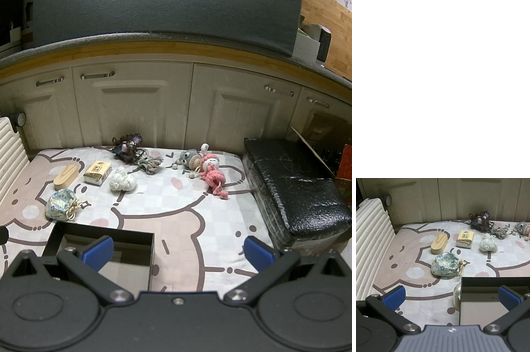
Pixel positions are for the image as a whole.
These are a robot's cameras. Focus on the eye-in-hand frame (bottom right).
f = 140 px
proximity winner the small gold-and-white box near <465, 239> vs the white roll near <456, 295>: The white roll.
the grey crochet toy near <521, 228> distance from viewpoint: 54 centimeters.
width (the small gold-and-white box near <465, 239>): 6 centimeters.
camera depth of the wooden block near <439, 243>: 53 centimeters.
